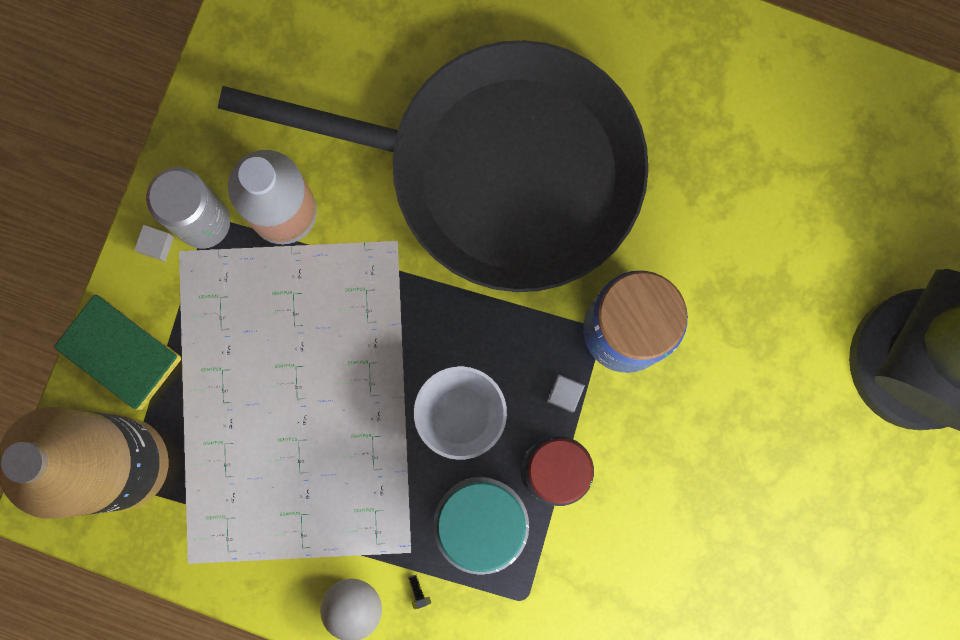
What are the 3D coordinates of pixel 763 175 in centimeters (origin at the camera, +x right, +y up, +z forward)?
(27.4, 14.0, 141.6)

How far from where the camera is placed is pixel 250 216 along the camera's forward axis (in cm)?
127.9

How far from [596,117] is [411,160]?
0.607 ft

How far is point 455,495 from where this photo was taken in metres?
1.234

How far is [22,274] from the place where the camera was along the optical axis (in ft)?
6.725

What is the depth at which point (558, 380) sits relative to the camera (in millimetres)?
1368

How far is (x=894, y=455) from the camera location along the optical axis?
4.558ft

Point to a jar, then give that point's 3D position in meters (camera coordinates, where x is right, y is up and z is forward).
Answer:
[557, 471], at (0.066, -0.129, 1.248)

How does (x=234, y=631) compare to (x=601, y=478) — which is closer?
(x=601, y=478)

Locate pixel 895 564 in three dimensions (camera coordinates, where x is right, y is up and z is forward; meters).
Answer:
(0.392, -0.231, 1.379)

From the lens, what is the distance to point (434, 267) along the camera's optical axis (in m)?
1.405

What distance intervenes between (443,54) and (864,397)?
0.520m

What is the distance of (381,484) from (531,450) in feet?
0.603

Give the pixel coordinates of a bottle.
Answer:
(80, 463)

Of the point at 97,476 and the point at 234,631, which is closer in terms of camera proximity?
the point at 97,476

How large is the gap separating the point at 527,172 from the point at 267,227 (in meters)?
0.264

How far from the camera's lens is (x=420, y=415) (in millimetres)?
1328

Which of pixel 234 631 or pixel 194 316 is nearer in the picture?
pixel 194 316

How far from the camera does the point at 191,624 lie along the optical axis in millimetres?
2003
